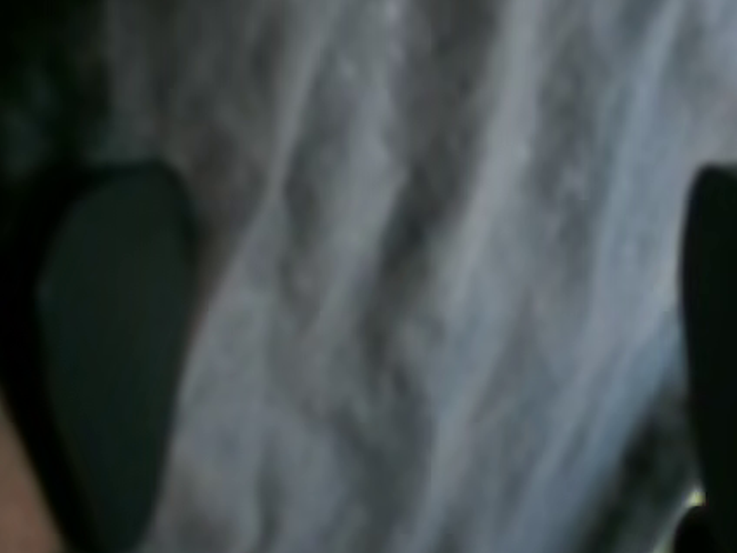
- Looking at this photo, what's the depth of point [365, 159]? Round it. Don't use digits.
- seventeen centimetres
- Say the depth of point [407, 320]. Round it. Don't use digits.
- twenty centimetres
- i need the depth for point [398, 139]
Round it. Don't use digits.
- eighteen centimetres
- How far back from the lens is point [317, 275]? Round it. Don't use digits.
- seventeen centimetres
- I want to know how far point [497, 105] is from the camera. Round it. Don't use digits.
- twenty centimetres
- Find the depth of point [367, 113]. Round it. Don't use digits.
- seventeen centimetres
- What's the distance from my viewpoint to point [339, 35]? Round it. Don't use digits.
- sixteen centimetres
